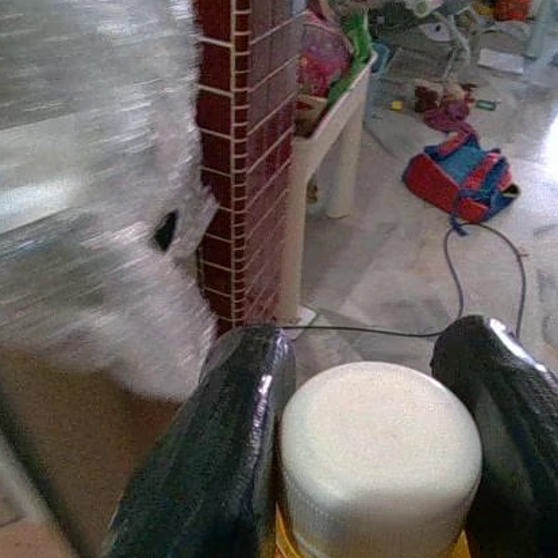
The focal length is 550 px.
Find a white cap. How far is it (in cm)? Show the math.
Location: (381, 454)
Edges: (283, 475), (478, 475)
Span in pixels = 478 - 283 = 195 px
Physical span ≈ 2.4 cm
Distance = focal length * physical span / span in pixels = 550 * 2.4 / 195 = 6.8 cm
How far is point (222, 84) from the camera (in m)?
0.565
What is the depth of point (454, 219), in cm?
139.2
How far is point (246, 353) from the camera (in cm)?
7.8
